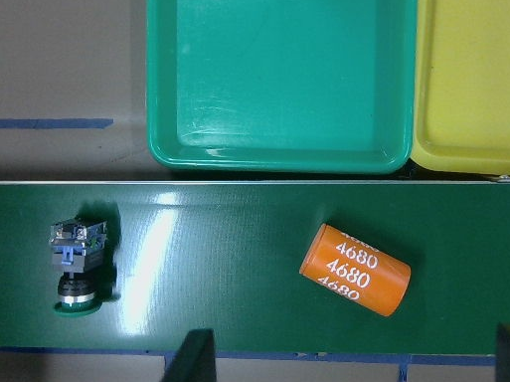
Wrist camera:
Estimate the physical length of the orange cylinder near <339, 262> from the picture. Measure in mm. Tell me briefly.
It's about 84 mm long.
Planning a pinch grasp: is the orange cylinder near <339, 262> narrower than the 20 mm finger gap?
no
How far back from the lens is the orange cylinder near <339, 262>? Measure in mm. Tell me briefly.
It's roughly 376 mm from the lens.
